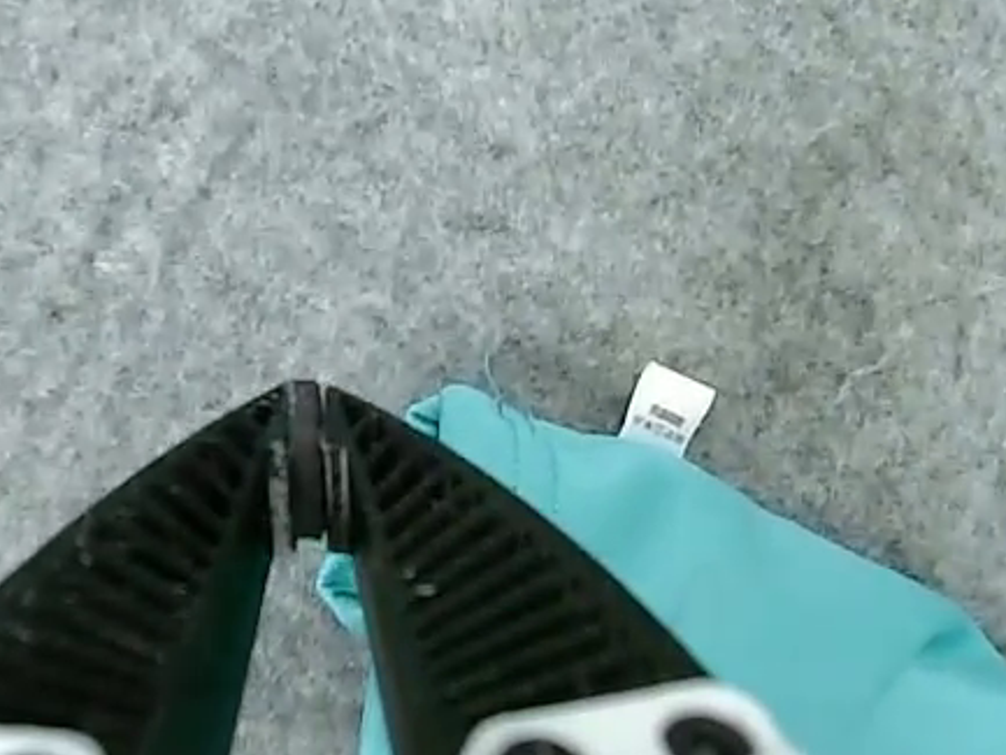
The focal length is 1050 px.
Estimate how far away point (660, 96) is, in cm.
18.9
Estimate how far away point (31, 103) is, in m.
0.17
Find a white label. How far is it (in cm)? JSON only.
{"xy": [665, 405], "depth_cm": 18.5}
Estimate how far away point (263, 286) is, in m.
0.18
